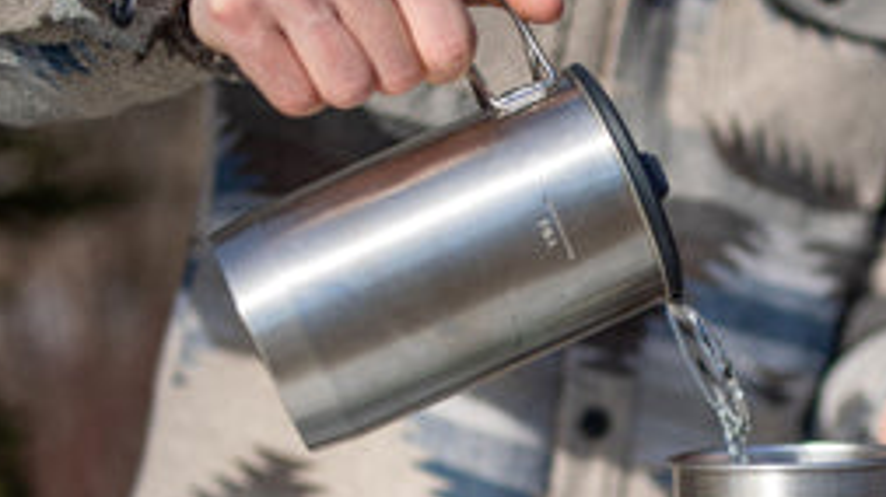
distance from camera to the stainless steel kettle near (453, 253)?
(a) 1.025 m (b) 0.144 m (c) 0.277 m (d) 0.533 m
(a)
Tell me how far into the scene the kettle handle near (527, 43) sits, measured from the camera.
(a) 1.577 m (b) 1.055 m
(b)
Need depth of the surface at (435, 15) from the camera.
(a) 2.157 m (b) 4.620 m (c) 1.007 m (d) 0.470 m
(c)
